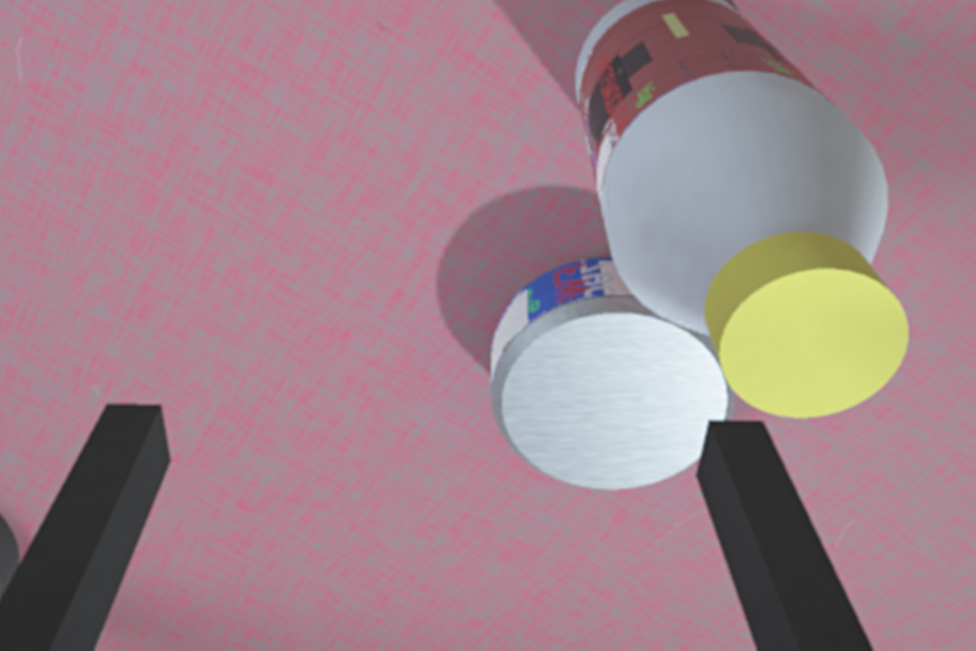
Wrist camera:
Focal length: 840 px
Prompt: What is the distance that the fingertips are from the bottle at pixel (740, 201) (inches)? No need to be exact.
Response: About 3 in

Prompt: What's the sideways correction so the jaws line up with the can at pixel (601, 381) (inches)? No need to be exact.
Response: Right 2 in

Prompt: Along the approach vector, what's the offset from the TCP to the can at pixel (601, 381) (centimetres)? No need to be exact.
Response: About 15 cm

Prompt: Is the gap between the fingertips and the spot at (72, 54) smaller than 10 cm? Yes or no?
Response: No

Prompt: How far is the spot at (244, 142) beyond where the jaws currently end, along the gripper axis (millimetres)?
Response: About 191 mm

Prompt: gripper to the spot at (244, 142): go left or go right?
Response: Left

